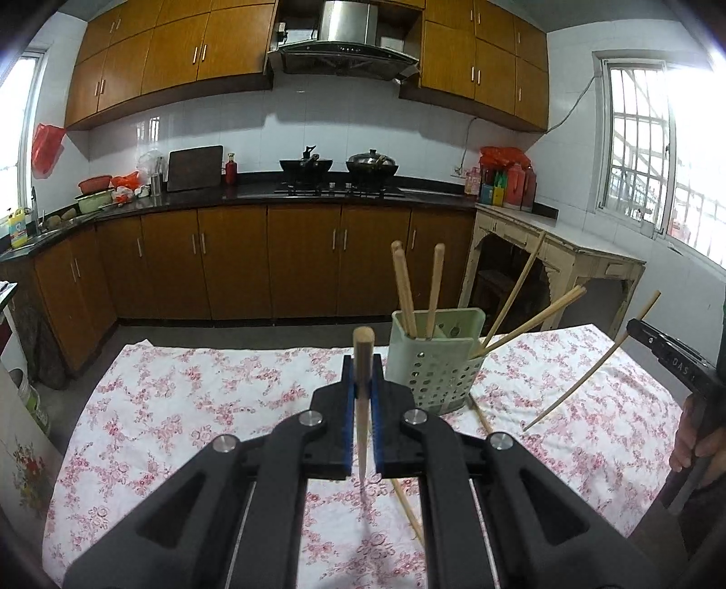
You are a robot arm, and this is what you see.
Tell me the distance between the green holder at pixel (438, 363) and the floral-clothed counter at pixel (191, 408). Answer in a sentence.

The direct distance between the green holder at pixel (438, 363) and the floral-clothed counter at pixel (191, 408) works out to 353 mm.

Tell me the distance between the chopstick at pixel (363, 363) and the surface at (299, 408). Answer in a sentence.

The direct distance between the chopstick at pixel (363, 363) and the surface at (299, 408) works out to 308 mm.

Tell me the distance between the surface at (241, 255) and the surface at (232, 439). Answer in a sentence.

The direct distance between the surface at (241, 255) and the surface at (232, 439) works out to 1476 mm.

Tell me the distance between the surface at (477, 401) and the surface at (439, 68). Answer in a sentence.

The direct distance between the surface at (477, 401) and the surface at (439, 68) works out to 1824 mm.

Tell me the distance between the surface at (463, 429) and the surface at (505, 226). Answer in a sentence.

The direct distance between the surface at (463, 429) and the surface at (505, 226) works out to 1181 mm.

